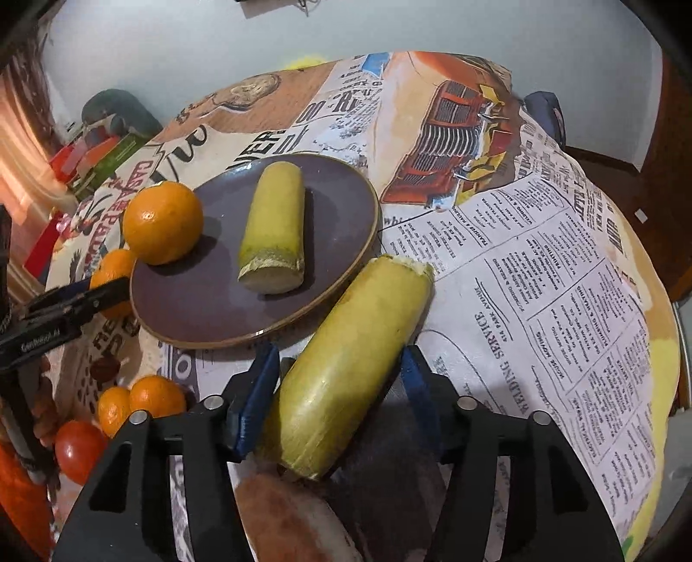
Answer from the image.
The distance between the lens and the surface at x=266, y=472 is 0.100 m.
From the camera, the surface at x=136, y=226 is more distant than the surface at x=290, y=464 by 0.064 m.
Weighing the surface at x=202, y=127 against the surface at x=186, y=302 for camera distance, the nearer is the surface at x=186, y=302.
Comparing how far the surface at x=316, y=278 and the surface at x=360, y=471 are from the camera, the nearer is the surface at x=360, y=471.
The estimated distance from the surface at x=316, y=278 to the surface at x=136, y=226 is 0.136 m.
